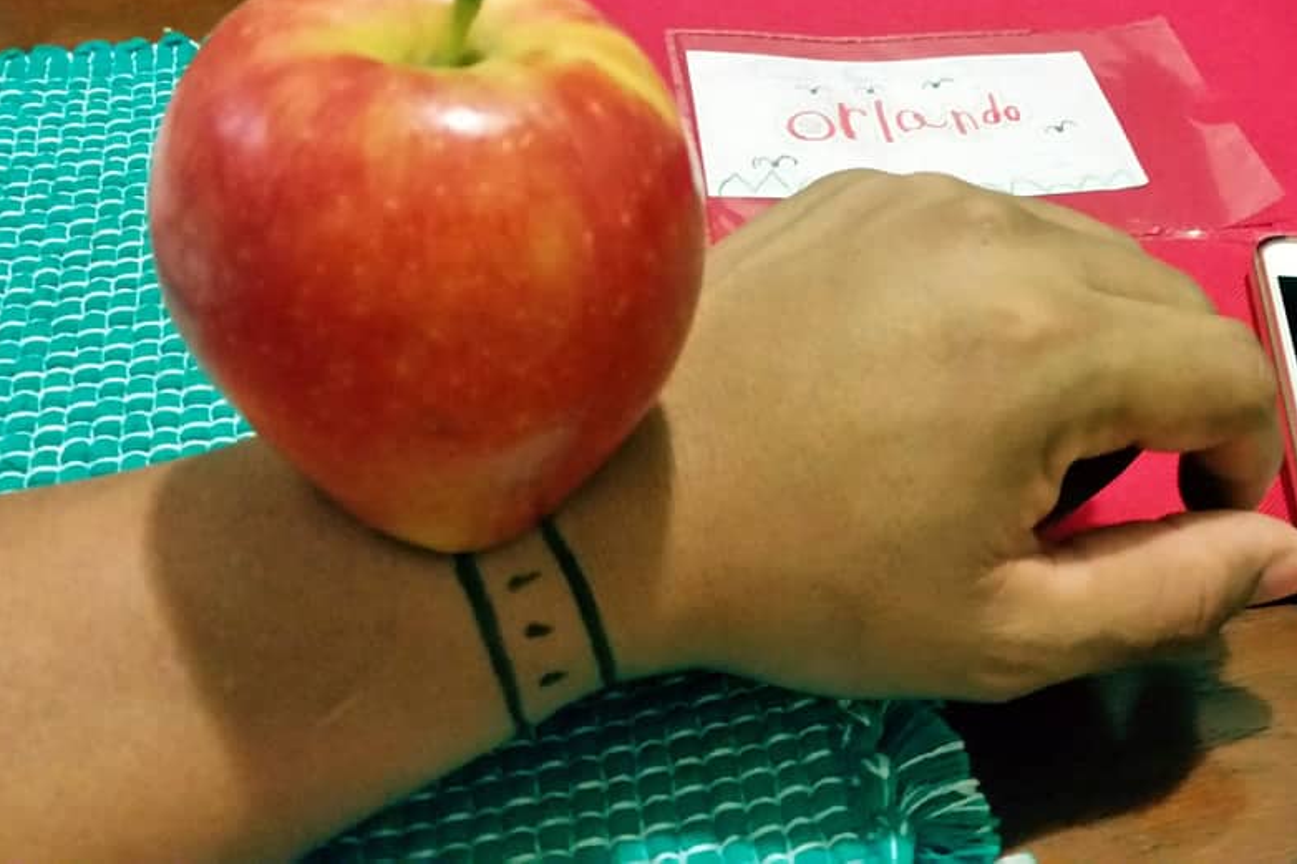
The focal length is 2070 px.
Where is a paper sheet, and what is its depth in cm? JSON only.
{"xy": [908, 121], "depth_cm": 47.4}
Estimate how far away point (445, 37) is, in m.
0.286
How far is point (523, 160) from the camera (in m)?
0.270
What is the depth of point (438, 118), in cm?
26.9
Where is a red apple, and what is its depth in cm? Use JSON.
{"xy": [428, 232], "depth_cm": 26.8}
